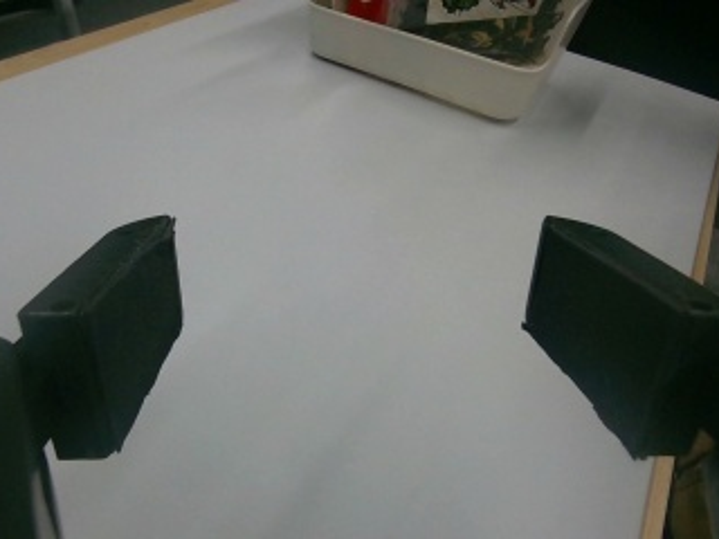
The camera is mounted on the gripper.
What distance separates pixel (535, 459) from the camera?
Roughly 218 millimetres
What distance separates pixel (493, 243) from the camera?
Roughly 318 millimetres
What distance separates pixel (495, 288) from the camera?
Roughly 291 millimetres
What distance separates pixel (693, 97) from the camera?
Roughly 521 millimetres
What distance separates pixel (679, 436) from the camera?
Roughly 79 millimetres
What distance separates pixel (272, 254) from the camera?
Roughly 282 millimetres
